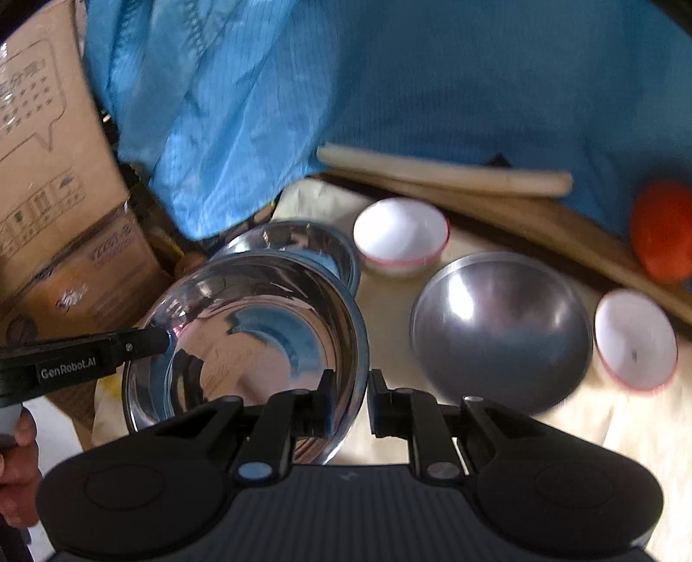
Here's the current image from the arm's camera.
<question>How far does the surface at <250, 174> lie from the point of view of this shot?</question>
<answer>28.6 cm</answer>
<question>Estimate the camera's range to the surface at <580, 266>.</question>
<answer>23.1 cm</answer>
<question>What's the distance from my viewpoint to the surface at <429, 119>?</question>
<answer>26.1 cm</answer>
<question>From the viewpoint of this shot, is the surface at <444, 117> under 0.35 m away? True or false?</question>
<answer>True</answer>
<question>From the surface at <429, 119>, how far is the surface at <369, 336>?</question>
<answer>20.6 cm</answer>
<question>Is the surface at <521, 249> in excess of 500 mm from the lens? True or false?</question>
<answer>False</answer>
